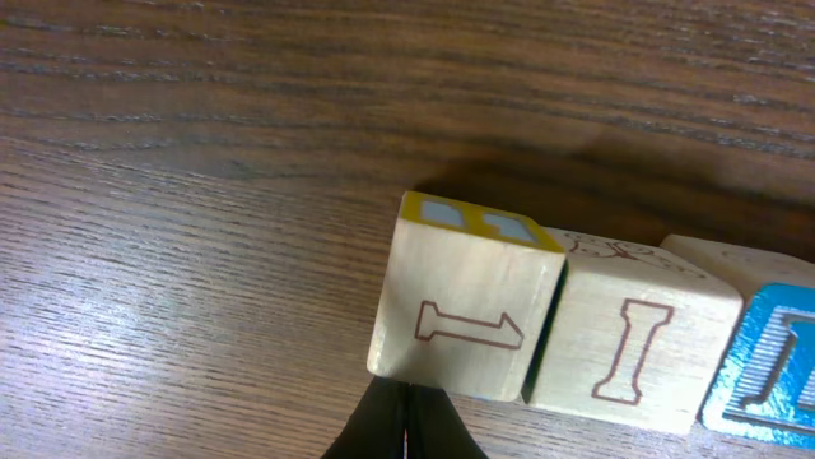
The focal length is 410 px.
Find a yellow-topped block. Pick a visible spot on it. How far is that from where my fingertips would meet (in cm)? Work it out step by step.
Where the fingertips would meet: at (402, 380), depth ~ 9.5 cm
Yellow-topped block: at (464, 300), depth ~ 7.3 cm
Ahead = object depth - fingertip depth = 7.3 - 9.5 = -2.2 cm
Right of the fingertips ~ 1.1 cm
Down from the fingertips ~ -2.2 cm
Total distance = sqrt(ahead**2 + right**2 + down**2) = sqrt((-2.2)**2 + 1.1**2 + (-2.2)**2) = 3.3 cm
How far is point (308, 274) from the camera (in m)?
0.107
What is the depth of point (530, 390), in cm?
7.8
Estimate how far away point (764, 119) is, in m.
0.091
